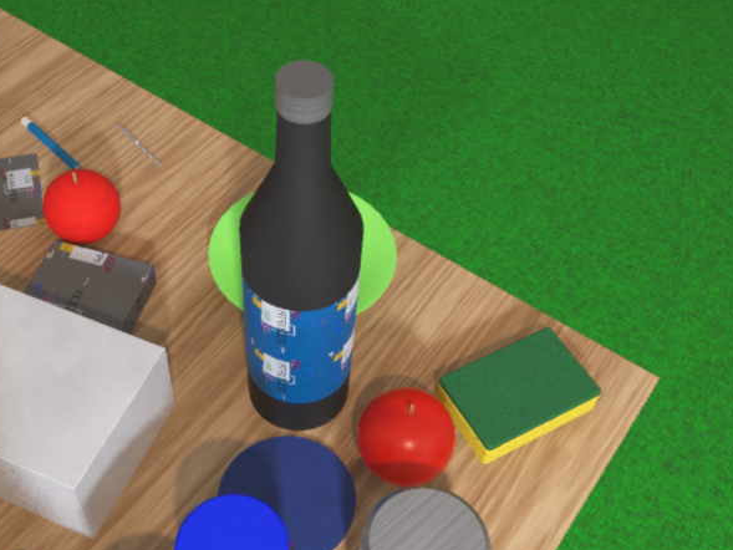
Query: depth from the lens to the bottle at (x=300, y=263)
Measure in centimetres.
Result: 55.8cm
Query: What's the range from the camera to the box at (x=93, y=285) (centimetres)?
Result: 74.5cm
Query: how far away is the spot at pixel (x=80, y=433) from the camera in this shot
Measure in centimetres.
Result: 60.8cm
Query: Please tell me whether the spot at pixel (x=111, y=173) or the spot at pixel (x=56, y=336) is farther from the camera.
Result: the spot at pixel (x=111, y=173)
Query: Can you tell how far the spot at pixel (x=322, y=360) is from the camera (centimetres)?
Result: 63.9cm
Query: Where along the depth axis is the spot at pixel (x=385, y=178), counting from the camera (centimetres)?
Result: 193.5cm
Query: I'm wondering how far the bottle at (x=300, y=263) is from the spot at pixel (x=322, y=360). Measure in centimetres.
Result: 10.4cm
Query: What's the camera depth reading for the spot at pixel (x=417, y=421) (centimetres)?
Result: 64.8cm
